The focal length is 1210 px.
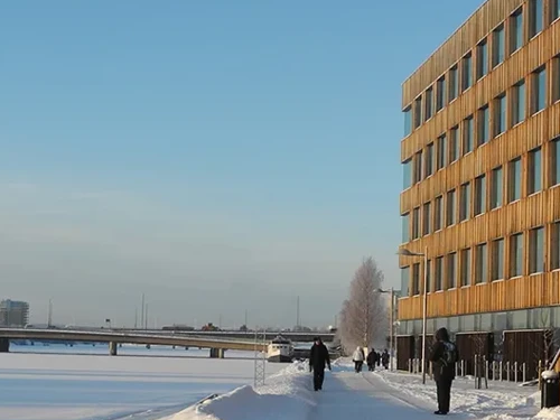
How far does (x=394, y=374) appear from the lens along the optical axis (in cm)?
5972

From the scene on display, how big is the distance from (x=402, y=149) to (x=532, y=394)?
118 ft

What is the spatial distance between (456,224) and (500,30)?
33.4 ft

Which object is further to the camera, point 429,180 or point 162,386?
point 429,180

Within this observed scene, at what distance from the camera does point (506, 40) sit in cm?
4932

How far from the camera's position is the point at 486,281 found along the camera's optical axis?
168ft

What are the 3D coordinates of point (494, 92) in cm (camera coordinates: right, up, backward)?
(908, 498, -5086)

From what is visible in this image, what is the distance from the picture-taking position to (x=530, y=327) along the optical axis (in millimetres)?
45067

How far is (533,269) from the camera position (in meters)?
44.9

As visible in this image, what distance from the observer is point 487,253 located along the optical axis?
2018 inches

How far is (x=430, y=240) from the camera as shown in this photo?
61.6 m

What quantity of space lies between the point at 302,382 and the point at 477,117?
16.7 m

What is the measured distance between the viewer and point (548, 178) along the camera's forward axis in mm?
43316

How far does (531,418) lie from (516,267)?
25899 millimetres

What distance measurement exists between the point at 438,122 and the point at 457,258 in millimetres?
7833

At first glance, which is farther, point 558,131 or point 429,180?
point 429,180

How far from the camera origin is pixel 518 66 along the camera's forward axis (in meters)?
47.6

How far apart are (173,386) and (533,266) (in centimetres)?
1464

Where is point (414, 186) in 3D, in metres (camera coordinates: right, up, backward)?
(7.35, 1.28, -65.59)

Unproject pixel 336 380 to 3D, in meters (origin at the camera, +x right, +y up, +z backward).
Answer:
(2.40, -7.16, -50.96)
